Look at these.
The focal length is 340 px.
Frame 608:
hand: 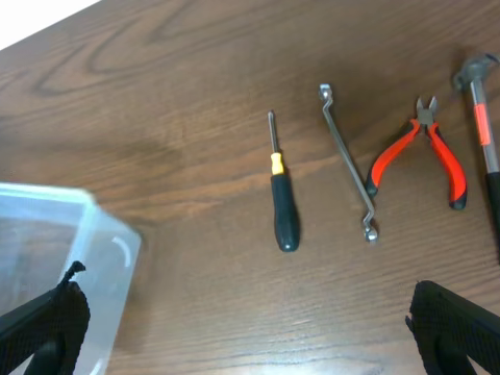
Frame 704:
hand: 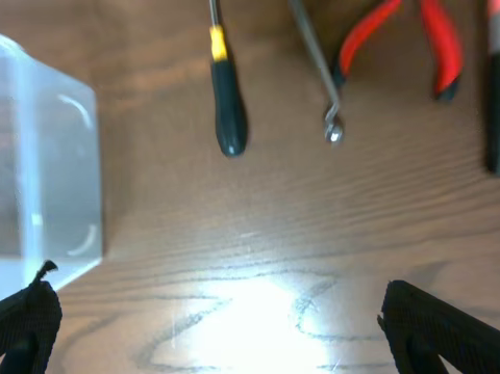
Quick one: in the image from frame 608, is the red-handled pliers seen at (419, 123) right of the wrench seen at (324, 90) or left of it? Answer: Right.
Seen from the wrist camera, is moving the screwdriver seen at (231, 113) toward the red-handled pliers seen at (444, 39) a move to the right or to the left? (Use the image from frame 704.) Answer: Right.
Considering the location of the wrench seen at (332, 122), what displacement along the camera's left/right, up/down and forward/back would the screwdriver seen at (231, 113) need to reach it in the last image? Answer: 7.5 cm right, then 0.8 cm down, then 0.7 cm back.
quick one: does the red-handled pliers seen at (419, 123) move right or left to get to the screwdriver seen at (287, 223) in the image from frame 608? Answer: Left.
